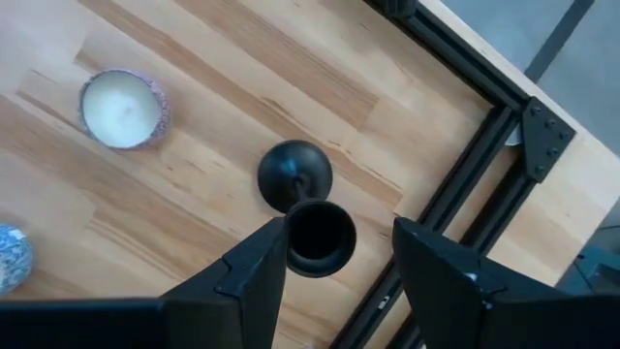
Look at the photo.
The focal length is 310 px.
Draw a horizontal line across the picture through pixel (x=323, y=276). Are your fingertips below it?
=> No.
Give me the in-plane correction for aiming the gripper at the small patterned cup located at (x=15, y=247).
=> 9.8 inches to the left and 3.4 inches down.
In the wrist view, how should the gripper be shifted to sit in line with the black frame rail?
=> 7.2 inches to the right and 0.3 inches up.
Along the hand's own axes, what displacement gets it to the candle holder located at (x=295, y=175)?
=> 1.1 inches to the left, 1.7 inches down and 6.5 inches forward.
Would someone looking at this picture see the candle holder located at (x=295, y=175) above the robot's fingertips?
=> Yes.
